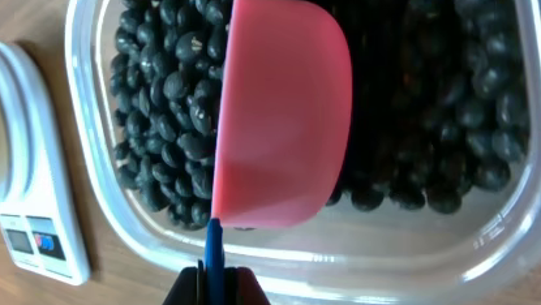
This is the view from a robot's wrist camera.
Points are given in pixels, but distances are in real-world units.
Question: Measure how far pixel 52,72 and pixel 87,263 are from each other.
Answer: 16.2 cm

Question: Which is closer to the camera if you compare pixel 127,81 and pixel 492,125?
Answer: pixel 492,125

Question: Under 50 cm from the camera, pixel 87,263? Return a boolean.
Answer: true

